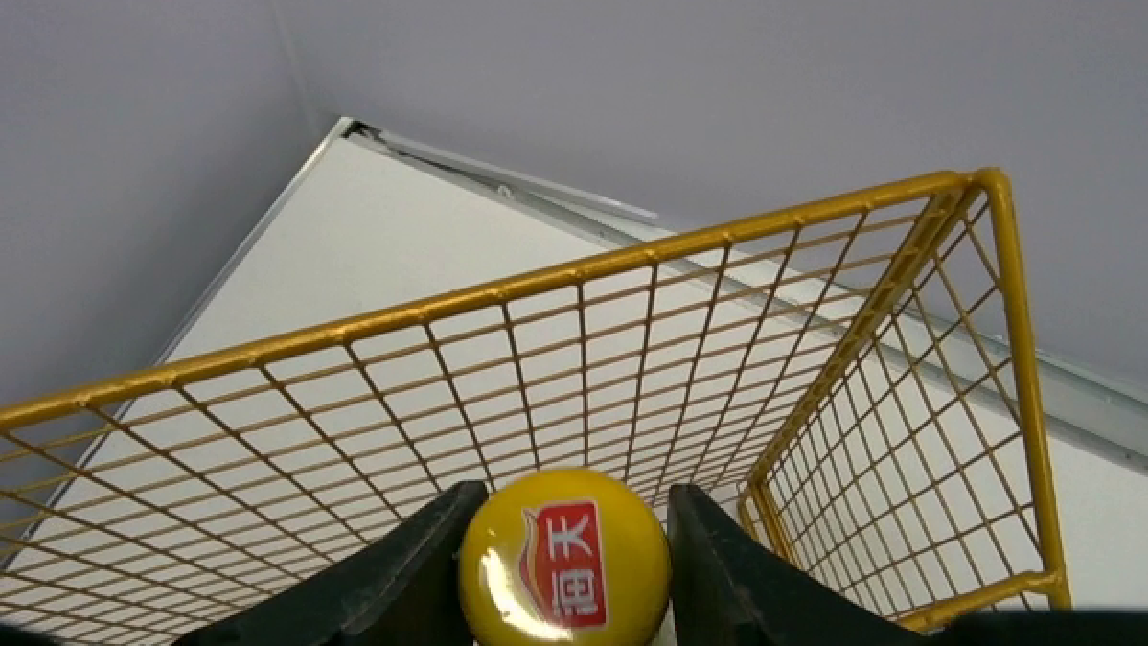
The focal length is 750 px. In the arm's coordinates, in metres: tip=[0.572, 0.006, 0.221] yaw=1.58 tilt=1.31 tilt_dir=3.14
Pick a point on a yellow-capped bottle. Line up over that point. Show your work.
Yellow-capped bottle: pixel (566, 570)
Spot straight below the gripper: (577, 498)
Error right in the picture ≈ -0.001 m
Error up in the picture ≈ -0.020 m
Picture right, in the arm's axes = (cos(yaw), sin(yaw)) = (cos(1.58), sin(1.58)) = (-0.009, 1.000)
Picture up, in the arm's axes = (-sin(yaw), cos(yaw)) = (-1.000, -0.009)
Move = error right * picture right + error up * picture up = -0.001 * (-0.009, 1.000) + (-0.020) * (-1.000, -0.009) = (0.020, -0.001) m
New position = tip + move = (0.572, 0.006) + (0.020, -0.001) = (0.592, 0.005) m
Distance to move = sqrt(0.020^2 + (-0.001)^2) = 0.02002 m
Lined up to begin with (within 0.02 m)? 0.02002 >= 0.02, so no
